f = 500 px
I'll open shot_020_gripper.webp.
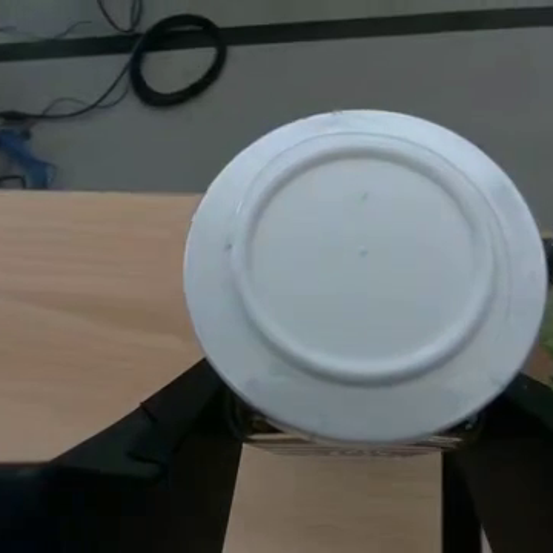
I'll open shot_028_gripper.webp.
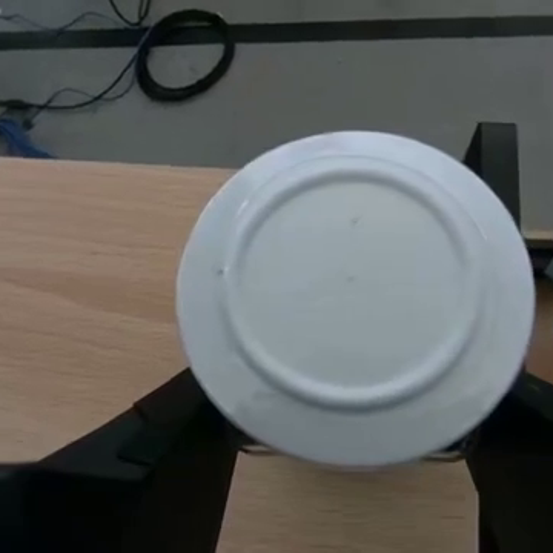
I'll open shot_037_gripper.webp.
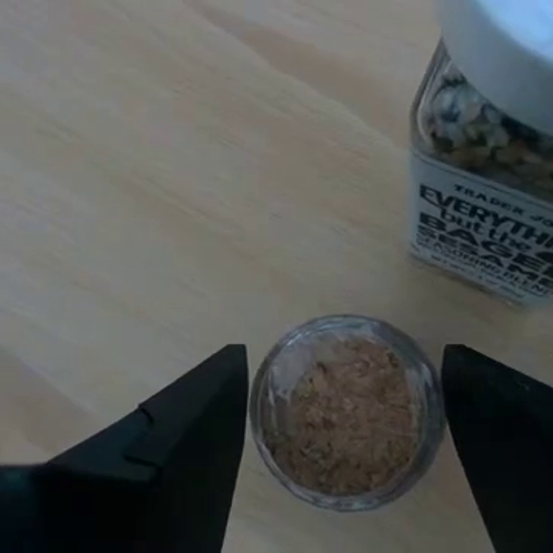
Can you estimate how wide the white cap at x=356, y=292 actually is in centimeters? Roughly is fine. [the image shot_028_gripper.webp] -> 5 cm
